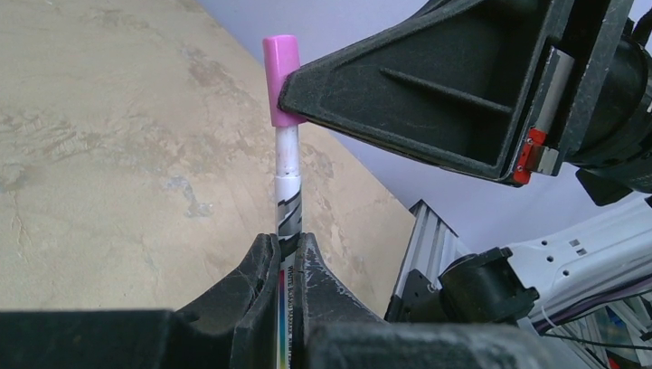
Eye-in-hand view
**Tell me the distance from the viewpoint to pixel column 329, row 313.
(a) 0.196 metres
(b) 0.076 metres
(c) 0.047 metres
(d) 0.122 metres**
b

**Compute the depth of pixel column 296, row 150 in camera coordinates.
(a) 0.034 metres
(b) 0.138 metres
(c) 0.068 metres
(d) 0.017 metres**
b

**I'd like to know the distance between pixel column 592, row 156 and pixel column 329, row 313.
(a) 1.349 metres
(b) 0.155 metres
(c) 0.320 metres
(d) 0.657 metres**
b

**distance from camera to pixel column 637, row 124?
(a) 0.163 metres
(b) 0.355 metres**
a

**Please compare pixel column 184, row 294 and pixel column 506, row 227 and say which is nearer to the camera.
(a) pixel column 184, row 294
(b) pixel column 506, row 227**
a

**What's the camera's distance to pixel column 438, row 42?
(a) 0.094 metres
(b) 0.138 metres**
b

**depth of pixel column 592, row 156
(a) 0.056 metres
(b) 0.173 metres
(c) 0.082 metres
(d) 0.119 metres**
b

